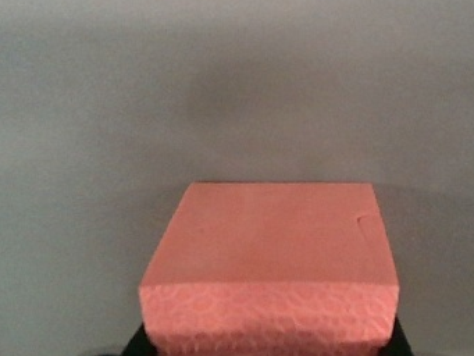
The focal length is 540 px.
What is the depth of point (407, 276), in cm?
19.3
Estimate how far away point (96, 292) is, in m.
0.196
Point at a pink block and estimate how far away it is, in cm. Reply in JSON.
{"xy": [270, 285], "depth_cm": 12.2}
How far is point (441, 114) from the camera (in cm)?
16.9
